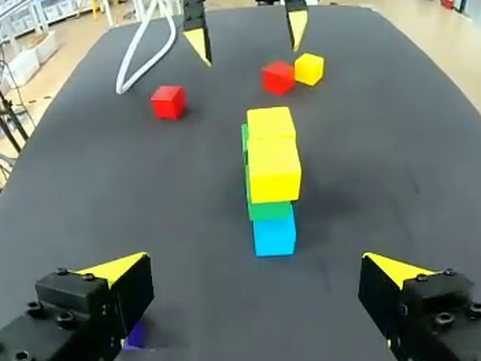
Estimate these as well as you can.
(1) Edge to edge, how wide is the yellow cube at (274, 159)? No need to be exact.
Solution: 0.03m
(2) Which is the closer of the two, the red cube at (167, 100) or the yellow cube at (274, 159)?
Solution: The yellow cube
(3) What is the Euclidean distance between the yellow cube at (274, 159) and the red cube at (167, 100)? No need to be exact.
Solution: 0.20m
